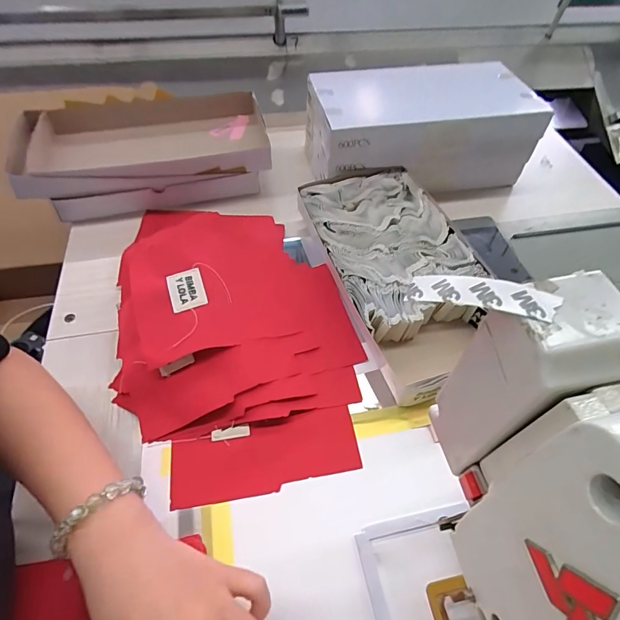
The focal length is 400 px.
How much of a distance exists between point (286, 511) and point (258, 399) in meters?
0.10

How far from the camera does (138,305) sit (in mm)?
407

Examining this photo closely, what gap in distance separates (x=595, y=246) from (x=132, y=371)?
61.8 cm

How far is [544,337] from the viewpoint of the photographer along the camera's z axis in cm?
15.1

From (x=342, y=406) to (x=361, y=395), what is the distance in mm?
23

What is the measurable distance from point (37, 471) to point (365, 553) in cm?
24.8

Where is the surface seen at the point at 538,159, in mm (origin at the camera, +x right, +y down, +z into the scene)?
(391, -257, 692)

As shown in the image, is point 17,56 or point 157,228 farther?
point 17,56

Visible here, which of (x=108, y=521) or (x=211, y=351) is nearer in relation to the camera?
(x=108, y=521)

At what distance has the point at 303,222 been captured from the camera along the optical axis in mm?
586

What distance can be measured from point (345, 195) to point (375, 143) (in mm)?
79

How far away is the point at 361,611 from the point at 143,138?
0.65 meters

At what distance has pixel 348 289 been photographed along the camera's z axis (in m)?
0.44

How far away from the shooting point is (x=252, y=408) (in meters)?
0.37

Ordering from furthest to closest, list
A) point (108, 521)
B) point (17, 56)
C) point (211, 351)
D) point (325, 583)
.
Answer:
point (17, 56) > point (211, 351) > point (325, 583) > point (108, 521)

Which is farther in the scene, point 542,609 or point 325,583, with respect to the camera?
point 325,583

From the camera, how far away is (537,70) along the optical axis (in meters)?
1.23

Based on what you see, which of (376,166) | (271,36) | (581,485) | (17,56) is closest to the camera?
(581,485)

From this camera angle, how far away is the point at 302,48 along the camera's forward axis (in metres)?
1.06

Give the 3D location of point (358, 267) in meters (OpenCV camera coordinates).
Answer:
(0.055, -0.048, 0.458)

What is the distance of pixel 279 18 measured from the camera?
3.315ft

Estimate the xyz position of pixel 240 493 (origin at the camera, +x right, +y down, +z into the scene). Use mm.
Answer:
(-58, 155, 341)

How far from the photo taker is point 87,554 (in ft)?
0.81
